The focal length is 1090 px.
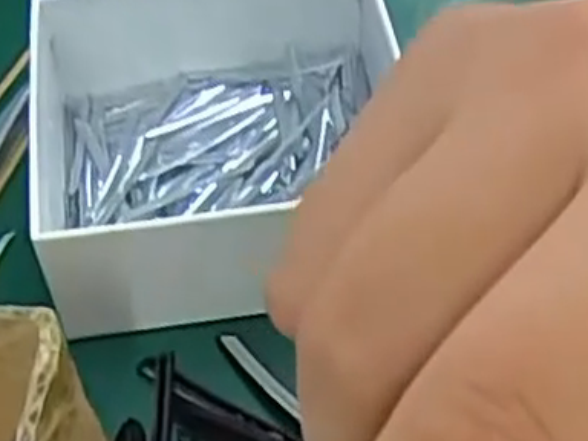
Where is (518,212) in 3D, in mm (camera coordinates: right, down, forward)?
(24, -1, 119)

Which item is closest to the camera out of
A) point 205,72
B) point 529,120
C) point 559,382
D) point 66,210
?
point 559,382

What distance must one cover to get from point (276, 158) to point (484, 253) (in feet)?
0.701

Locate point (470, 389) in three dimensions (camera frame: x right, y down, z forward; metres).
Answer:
(0.017, 0.016, 0.104)

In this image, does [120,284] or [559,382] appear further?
[120,284]

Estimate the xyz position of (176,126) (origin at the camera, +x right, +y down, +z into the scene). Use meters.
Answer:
(-0.037, -0.029, 0.340)

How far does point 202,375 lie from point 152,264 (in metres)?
0.033

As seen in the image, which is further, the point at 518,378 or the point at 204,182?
the point at 204,182

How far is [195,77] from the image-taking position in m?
0.355

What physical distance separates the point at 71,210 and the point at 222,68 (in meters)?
0.073

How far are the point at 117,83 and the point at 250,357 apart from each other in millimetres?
113

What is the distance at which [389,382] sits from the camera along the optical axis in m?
0.118

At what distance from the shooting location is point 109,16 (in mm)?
334

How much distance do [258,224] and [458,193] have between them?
0.491 ft

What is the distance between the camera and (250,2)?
338 millimetres

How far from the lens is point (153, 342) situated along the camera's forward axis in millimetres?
298

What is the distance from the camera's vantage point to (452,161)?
0.128 m

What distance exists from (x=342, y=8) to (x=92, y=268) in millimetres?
123

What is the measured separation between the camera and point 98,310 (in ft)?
0.956

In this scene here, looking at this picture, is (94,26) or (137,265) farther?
(94,26)

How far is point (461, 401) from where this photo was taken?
103 millimetres

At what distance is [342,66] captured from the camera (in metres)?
0.349

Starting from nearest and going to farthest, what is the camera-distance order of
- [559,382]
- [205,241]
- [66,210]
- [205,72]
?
[559,382] < [205,241] < [66,210] < [205,72]
